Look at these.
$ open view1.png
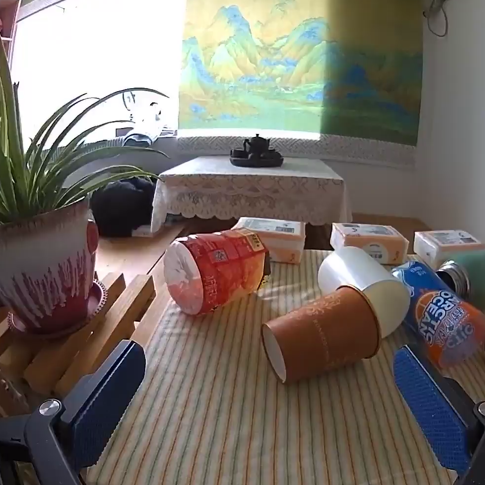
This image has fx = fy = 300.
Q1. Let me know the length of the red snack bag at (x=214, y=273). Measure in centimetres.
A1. 11.8 centimetres.

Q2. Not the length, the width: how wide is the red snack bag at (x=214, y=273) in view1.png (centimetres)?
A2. 7.4 centimetres.

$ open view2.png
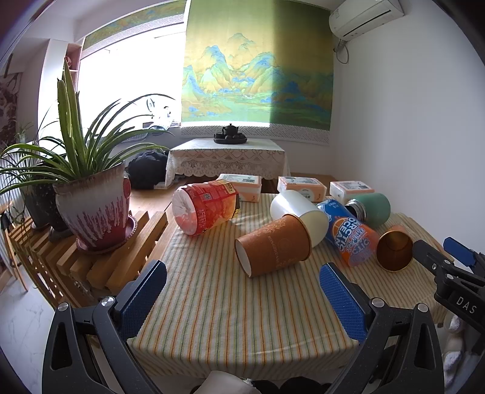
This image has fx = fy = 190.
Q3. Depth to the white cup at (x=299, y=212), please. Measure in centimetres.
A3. 26.8 centimetres.

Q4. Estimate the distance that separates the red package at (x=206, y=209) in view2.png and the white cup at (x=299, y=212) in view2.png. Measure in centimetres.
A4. 13.9 centimetres.

